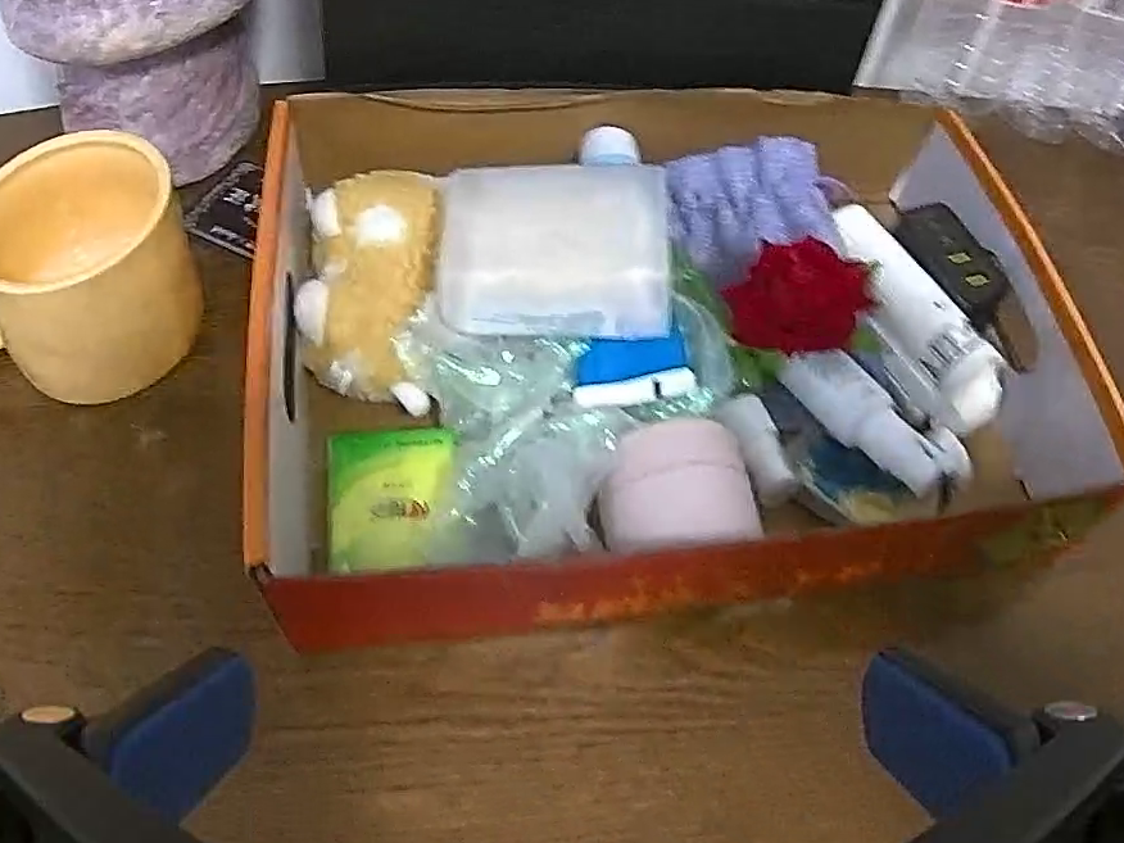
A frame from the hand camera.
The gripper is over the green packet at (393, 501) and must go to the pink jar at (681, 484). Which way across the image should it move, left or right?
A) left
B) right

B

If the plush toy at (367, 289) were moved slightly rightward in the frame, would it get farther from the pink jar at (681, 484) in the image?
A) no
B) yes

A

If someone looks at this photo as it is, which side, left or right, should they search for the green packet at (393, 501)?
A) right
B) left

B

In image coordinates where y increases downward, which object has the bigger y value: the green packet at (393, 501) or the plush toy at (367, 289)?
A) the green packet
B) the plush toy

A

